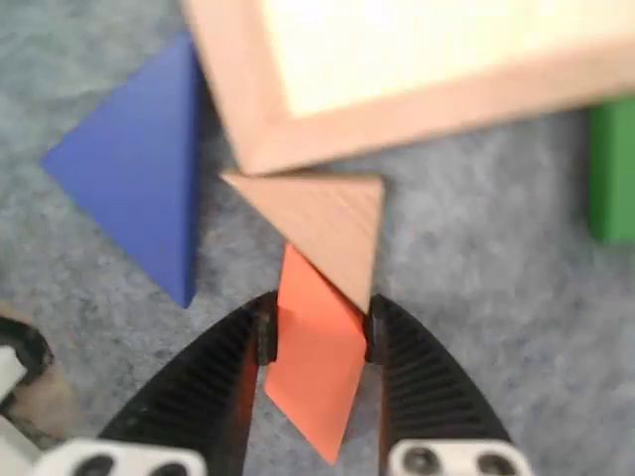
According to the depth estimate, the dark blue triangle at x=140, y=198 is 4.0 inches from the camera.
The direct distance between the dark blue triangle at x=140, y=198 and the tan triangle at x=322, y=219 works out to 1.6 inches.
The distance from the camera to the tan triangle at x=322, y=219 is 4.1 inches.
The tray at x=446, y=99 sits 3.5 inches from the camera.
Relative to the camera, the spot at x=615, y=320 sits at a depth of 4.8 inches.
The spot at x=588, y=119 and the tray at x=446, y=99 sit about 1.4 inches from each other.
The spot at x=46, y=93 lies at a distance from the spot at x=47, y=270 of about 1.9 inches.
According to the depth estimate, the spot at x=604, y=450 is 5.8 inches from the camera.
